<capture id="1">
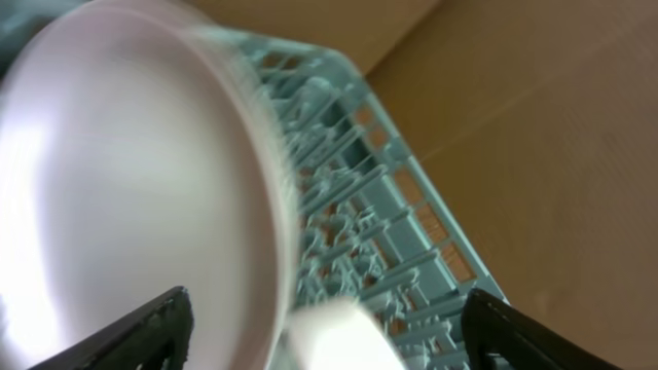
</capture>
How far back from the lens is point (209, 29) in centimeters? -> Its depth is about 29.1 cm.
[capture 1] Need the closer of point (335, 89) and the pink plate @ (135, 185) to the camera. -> I'd say the pink plate @ (135, 185).
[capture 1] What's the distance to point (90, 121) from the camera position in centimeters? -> The depth is 15.0 cm.
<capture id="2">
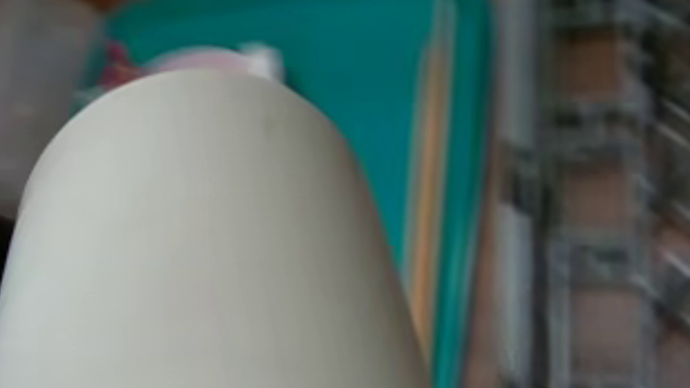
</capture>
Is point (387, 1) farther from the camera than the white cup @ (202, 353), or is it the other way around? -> That would be point (387, 1).
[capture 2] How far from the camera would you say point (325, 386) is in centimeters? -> Somewhere near 7.9 cm.
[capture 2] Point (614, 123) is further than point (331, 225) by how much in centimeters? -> 30.2 cm.
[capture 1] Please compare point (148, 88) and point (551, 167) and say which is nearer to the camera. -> It's point (148, 88).
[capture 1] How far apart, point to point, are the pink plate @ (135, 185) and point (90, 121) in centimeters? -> My estimate is 3.5 cm.
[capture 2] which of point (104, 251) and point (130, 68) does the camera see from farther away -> Point (130, 68), it's more distant.
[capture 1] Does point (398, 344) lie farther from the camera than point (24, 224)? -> Yes.
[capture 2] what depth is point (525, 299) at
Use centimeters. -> Close to 29.8 cm.
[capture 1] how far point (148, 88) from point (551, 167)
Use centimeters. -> About 49.8 cm, straight-line.
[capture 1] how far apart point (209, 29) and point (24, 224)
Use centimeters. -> About 20.8 cm.
